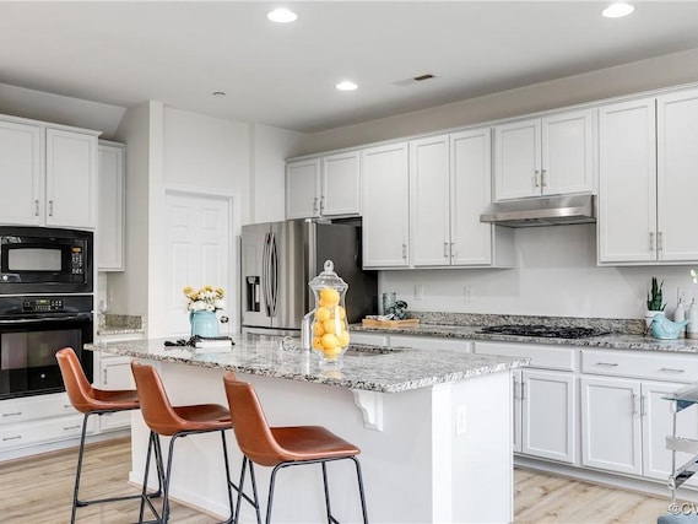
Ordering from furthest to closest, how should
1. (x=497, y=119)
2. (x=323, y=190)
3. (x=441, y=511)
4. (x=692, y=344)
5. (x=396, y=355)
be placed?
(x=323, y=190) > (x=497, y=119) > (x=692, y=344) > (x=396, y=355) > (x=441, y=511)

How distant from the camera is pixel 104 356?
4.93 m

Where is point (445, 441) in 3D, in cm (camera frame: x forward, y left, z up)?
(244, -37, -68)

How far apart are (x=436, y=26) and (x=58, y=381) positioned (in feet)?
11.7

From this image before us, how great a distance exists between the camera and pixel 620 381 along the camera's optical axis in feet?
12.2

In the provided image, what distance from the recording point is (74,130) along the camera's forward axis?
16.0 feet

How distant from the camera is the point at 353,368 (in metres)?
2.51

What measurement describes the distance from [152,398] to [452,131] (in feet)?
10.0

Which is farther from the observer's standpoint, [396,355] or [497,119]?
[497,119]

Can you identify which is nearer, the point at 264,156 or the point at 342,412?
the point at 342,412

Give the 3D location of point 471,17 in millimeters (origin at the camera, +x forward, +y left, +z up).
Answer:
(3480, -665, 1324)

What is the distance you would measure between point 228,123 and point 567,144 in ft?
9.73

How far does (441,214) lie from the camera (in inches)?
192

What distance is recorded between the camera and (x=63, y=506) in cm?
359

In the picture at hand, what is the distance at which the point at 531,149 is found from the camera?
438 centimetres

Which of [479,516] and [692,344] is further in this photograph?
[692,344]

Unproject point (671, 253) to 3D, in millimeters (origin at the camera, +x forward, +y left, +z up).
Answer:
(3786, -1907, 51)

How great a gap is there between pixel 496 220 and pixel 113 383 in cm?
314

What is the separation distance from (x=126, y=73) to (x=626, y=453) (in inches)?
158

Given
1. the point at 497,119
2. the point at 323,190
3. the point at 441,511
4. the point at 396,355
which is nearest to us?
the point at 441,511

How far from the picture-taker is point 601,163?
406 centimetres

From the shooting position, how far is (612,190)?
401 cm

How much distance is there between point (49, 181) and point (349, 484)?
3362mm
